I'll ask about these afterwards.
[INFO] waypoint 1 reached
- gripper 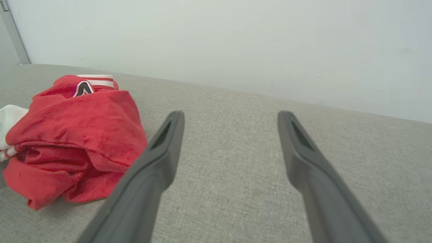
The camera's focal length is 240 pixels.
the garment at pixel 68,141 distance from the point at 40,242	8.4cm.
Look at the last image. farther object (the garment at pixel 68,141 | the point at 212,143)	The point at 212,143.
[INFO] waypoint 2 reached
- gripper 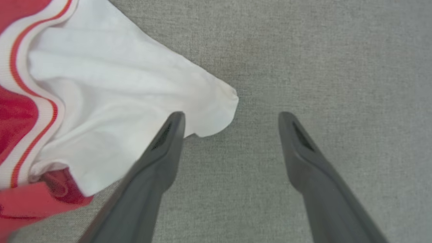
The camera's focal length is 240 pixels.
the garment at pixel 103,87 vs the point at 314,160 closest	The point at 314,160.
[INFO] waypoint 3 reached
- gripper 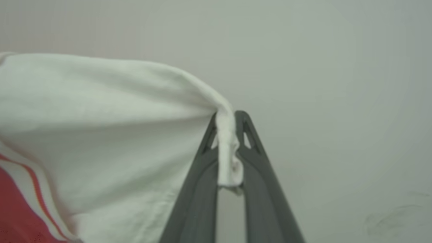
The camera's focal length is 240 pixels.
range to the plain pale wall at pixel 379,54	23.8cm.
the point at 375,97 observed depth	25.9cm.
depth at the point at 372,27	22.6cm.
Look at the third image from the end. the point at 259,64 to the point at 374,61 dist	25.8cm.
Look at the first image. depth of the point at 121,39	68.9cm.
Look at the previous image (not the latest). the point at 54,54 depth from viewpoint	13.6cm.
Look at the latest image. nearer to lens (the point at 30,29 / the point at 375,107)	The point at 30,29.
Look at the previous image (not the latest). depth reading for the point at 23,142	13.7cm.
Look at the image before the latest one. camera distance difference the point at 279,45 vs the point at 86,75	3.1cm.
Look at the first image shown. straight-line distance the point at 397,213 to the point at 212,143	20.0cm.
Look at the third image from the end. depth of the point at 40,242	20.1cm.
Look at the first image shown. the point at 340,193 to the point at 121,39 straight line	74.4cm.
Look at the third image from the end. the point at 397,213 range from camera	21.2cm.
